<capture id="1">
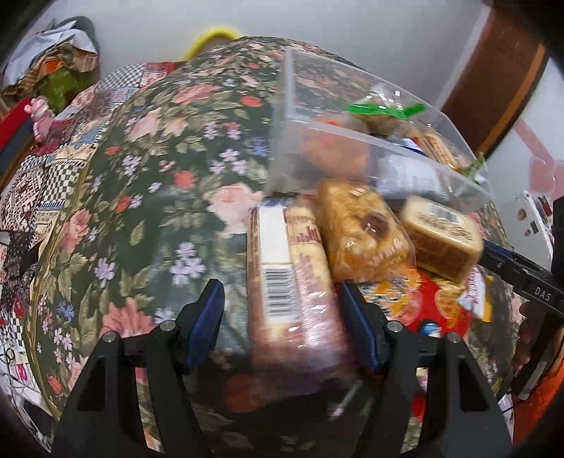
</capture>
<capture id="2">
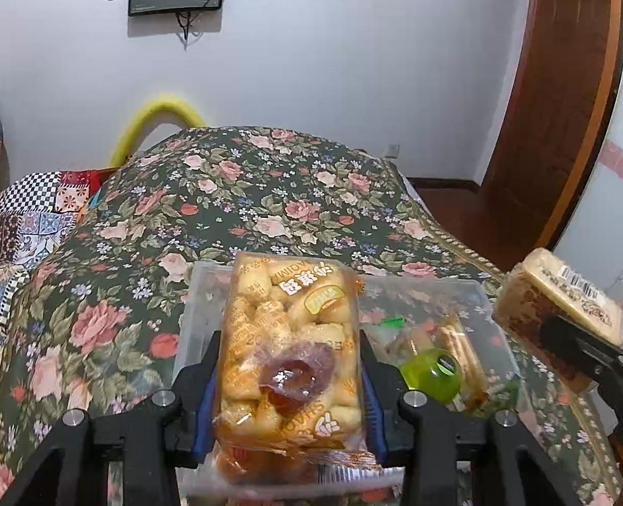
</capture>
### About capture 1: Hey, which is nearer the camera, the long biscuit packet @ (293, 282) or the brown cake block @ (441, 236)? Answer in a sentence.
The long biscuit packet is nearer.

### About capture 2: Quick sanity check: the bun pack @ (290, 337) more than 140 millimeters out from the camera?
nope

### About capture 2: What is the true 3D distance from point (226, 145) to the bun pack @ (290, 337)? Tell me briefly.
Just about 592 millimeters.

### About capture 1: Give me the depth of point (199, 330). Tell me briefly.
75 millimeters from the camera.

